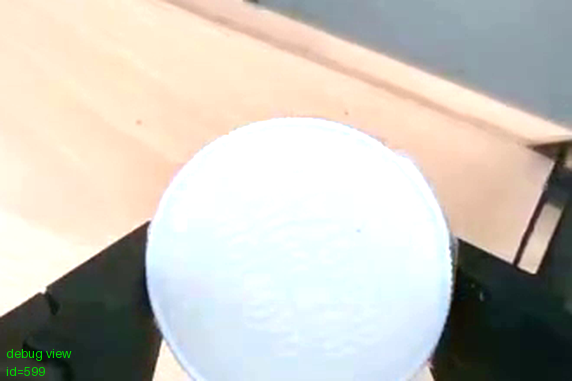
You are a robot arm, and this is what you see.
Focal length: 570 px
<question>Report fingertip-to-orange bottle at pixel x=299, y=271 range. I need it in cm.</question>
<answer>2.6 cm</answer>
